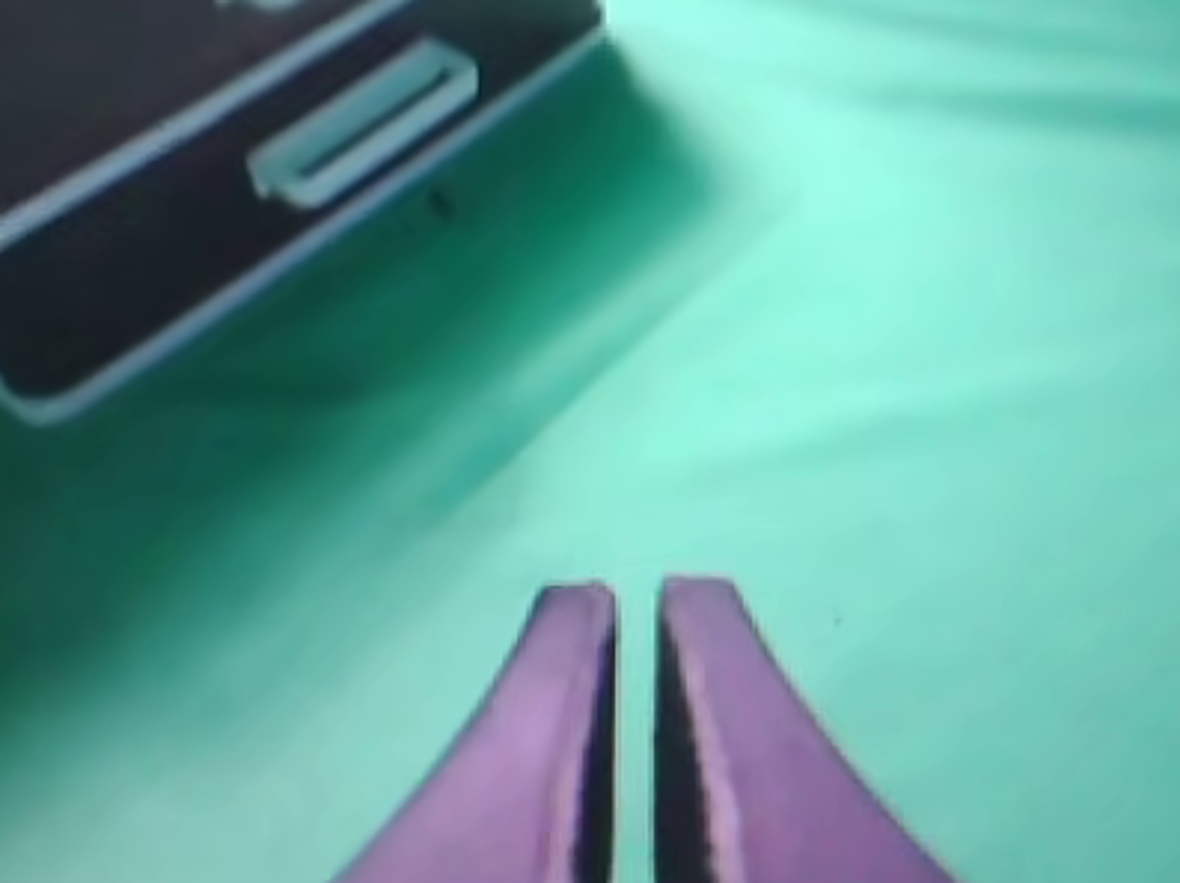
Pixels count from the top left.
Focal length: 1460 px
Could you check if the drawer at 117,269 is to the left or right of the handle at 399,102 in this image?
left
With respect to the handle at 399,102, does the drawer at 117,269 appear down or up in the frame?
down
